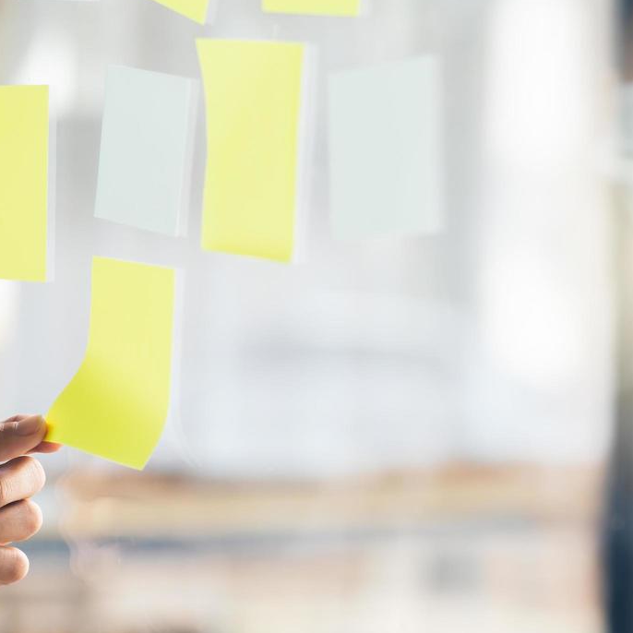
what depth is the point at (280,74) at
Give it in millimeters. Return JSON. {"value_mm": 883}
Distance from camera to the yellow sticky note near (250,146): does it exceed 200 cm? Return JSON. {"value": false}
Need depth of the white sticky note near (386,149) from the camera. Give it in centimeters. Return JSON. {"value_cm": 89.6}
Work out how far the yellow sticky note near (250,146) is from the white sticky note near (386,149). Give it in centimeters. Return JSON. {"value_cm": 8.2}
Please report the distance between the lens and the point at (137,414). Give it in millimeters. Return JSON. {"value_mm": 889}
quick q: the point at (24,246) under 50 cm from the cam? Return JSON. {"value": false}
